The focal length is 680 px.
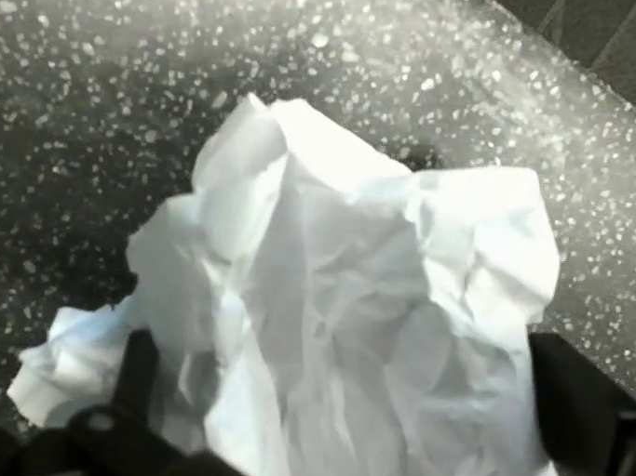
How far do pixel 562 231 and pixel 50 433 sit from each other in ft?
0.50

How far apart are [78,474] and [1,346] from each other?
9.0 centimetres

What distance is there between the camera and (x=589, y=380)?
142 millimetres

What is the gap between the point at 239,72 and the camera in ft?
0.58

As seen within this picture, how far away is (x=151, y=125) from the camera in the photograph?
0.17 m

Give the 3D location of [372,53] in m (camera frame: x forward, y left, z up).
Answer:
(0.182, -0.013, 0.048)

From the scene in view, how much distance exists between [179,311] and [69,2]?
8.2 centimetres

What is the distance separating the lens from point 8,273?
0.17 metres

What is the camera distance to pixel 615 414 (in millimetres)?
133

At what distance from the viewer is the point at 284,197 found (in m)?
0.15

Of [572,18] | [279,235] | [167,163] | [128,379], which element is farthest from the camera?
[572,18]

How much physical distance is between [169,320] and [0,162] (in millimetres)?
65

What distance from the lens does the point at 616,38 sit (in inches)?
44.59

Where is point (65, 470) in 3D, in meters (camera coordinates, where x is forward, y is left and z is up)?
(0.104, 0.040, -0.037)

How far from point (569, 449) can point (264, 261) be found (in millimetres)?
73

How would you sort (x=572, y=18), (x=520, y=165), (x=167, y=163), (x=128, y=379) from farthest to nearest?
(x=572, y=18) > (x=520, y=165) > (x=167, y=163) > (x=128, y=379)

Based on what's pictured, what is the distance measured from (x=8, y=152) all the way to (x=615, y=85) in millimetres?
1142

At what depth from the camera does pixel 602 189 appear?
0.21 meters

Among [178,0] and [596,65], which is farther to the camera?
[596,65]

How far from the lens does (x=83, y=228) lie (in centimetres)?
17.5

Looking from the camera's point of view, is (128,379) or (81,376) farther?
(81,376)

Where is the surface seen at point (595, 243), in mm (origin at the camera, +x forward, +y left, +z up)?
(210, -78, -2)

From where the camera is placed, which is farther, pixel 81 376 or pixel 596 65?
pixel 596 65
